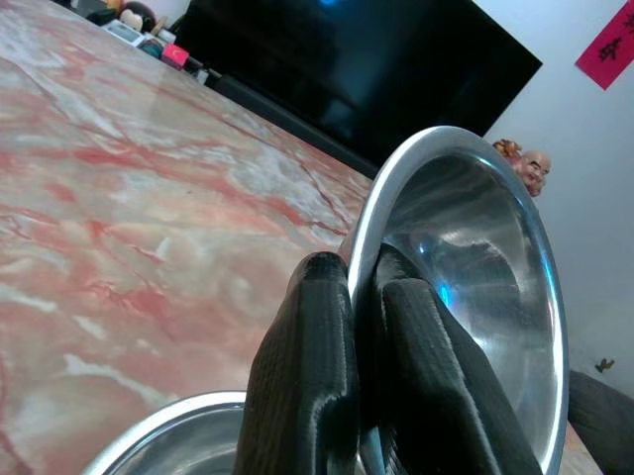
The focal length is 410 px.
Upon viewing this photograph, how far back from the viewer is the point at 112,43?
0.685 meters

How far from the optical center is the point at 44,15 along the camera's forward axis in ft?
2.023

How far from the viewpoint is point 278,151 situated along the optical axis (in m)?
0.696

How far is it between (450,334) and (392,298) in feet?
0.039

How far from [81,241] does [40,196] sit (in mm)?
55

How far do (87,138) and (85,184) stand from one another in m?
0.089

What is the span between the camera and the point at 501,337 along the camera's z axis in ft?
0.550

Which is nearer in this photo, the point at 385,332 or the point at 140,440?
the point at 385,332

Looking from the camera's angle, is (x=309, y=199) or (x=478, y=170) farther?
(x=309, y=199)

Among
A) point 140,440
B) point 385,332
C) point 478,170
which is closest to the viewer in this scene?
point 385,332

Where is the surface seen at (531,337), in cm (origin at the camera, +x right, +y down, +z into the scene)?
(8.8, 4.3, 16.5)

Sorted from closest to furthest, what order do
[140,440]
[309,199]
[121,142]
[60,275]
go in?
[140,440] < [60,275] < [121,142] < [309,199]

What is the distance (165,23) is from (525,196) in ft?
4.864

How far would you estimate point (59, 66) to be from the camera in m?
0.501

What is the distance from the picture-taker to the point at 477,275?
17.0cm

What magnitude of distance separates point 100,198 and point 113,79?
308mm

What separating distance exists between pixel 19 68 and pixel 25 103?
0.271ft

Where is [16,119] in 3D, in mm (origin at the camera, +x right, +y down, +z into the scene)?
(-282, -109, 367)

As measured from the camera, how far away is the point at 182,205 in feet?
1.321

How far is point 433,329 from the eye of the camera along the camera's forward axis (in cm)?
6.4

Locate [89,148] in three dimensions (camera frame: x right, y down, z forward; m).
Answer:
(-0.228, -0.086, 0.392)

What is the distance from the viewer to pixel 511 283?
169mm
